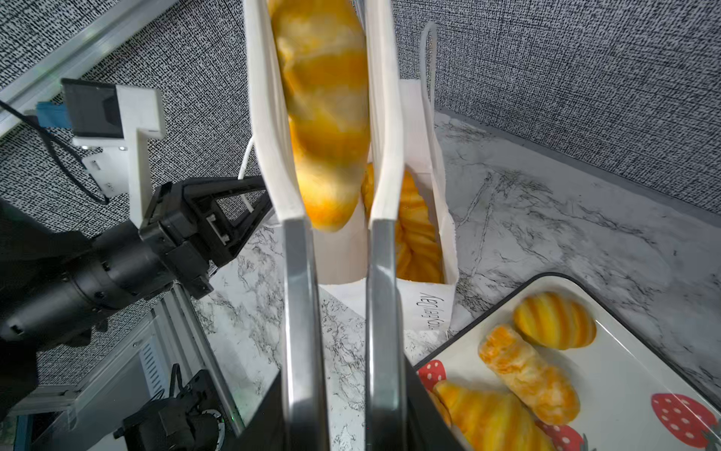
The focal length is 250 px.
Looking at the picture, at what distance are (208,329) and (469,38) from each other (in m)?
0.75

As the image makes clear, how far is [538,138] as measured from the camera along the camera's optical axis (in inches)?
20.17

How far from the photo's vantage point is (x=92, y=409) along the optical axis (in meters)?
0.53

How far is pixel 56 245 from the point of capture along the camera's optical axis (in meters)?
0.16

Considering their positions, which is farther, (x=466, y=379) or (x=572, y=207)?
(x=572, y=207)

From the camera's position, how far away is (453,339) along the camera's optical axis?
1.248ft

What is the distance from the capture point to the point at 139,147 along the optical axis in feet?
0.57

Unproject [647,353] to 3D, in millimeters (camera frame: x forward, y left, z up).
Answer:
(319, -374, -159)

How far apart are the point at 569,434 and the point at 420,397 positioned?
405mm

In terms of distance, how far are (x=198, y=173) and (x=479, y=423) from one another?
2.006 feet

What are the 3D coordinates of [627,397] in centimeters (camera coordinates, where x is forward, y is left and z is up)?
(31.1, -34.0, -20.6)

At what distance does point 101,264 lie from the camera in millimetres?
181

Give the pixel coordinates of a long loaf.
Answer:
(323, 109)

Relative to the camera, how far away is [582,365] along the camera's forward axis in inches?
13.21

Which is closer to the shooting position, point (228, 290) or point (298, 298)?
point (298, 298)

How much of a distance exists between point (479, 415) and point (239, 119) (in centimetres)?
61.2

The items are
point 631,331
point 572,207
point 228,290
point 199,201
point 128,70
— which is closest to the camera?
point 199,201

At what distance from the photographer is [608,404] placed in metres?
0.31

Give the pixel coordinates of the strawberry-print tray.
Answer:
[624,371]
